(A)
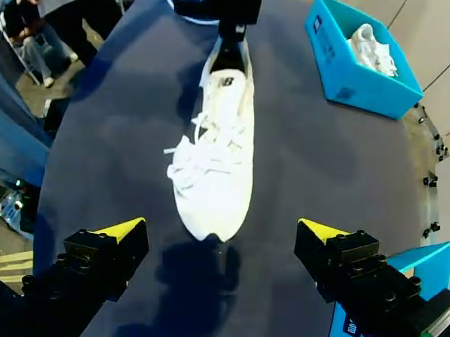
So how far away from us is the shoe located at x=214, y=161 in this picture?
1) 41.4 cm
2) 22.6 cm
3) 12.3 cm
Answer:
2) 22.6 cm
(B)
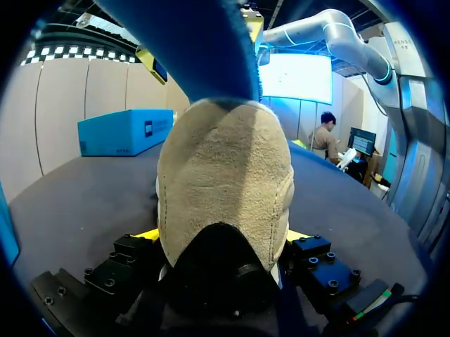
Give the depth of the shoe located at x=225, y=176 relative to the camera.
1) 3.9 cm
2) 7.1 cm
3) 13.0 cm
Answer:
2) 7.1 cm
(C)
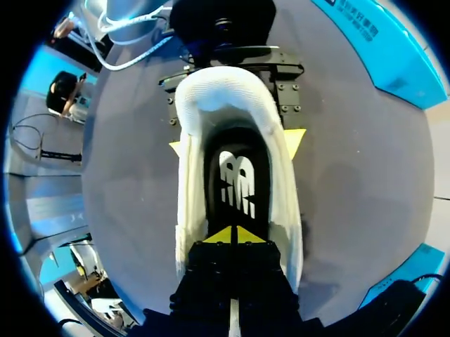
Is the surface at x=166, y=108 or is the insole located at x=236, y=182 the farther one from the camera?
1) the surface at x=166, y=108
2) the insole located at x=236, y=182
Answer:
1) the surface at x=166, y=108
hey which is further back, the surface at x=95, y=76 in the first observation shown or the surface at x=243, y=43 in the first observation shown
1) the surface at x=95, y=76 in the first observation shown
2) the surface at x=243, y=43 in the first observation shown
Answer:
1) the surface at x=95, y=76 in the first observation shown
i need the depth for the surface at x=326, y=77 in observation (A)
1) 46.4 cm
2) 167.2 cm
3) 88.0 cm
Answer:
1) 46.4 cm
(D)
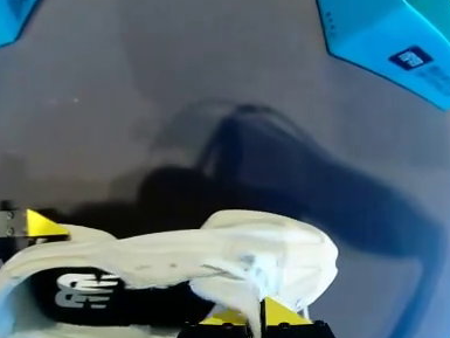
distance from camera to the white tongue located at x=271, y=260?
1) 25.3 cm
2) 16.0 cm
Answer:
2) 16.0 cm
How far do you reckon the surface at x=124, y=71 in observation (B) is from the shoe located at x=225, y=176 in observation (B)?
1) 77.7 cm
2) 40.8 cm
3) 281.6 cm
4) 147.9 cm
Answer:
3) 281.6 cm
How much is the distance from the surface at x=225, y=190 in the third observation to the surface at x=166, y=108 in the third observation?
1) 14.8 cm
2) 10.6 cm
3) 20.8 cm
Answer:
1) 14.8 cm
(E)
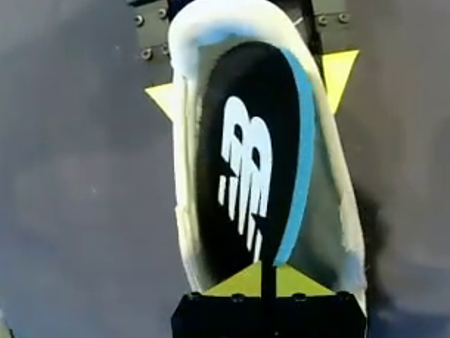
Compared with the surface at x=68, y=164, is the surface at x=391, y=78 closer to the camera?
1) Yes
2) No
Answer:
1) Yes
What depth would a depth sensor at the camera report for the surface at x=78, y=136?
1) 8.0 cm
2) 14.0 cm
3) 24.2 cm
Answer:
3) 24.2 cm
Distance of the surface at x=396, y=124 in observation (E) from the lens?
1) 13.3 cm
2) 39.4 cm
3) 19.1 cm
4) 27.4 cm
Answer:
3) 19.1 cm
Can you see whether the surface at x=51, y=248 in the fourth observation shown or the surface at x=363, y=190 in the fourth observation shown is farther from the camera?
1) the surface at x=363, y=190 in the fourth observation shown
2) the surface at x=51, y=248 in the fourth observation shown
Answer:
1) the surface at x=363, y=190 in the fourth observation shown
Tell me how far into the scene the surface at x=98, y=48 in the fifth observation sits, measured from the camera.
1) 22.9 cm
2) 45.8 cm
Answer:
1) 22.9 cm
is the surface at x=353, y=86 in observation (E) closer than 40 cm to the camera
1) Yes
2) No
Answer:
1) Yes
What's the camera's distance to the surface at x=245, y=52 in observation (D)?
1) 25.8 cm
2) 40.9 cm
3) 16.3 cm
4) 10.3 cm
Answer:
1) 25.8 cm
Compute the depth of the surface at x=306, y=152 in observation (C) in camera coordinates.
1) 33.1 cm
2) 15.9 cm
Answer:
2) 15.9 cm
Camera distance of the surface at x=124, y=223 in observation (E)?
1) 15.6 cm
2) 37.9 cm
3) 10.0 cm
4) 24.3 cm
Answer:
4) 24.3 cm
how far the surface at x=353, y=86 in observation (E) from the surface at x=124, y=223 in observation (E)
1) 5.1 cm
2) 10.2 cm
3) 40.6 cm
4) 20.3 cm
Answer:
4) 20.3 cm
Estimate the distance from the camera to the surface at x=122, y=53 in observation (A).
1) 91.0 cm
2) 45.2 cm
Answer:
2) 45.2 cm
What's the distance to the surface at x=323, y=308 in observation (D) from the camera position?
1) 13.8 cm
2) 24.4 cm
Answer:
2) 24.4 cm
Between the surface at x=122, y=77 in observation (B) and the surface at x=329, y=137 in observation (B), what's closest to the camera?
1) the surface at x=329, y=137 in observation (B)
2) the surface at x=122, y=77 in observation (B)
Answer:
1) the surface at x=329, y=137 in observation (B)
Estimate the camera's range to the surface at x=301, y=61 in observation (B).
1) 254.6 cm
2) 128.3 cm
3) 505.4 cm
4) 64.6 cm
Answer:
2) 128.3 cm
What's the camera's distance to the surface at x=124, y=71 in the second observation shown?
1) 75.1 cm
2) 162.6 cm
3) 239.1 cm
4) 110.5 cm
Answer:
2) 162.6 cm
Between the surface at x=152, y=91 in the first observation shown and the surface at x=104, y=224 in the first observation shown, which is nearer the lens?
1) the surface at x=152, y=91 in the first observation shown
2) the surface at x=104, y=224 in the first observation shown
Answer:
2) the surface at x=104, y=224 in the first observation shown
